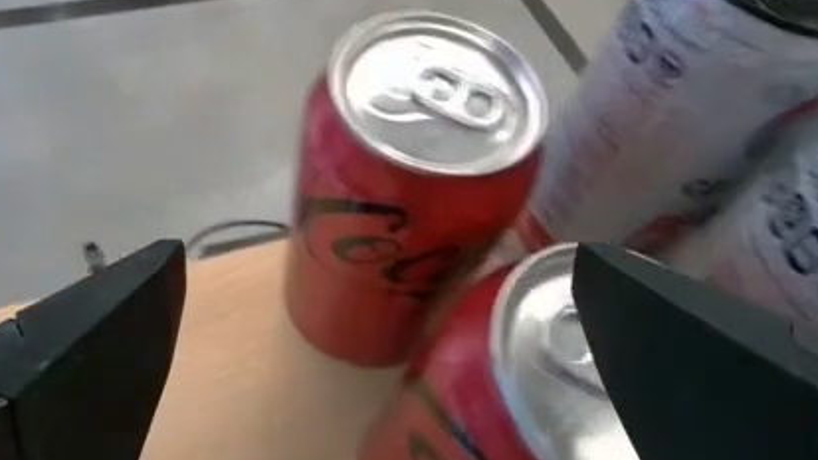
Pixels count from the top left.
Please identify which of the red can @ 428,108 and the raspberry can @ 763,12 is closest to the gripper fingertips.
=> That's the red can.
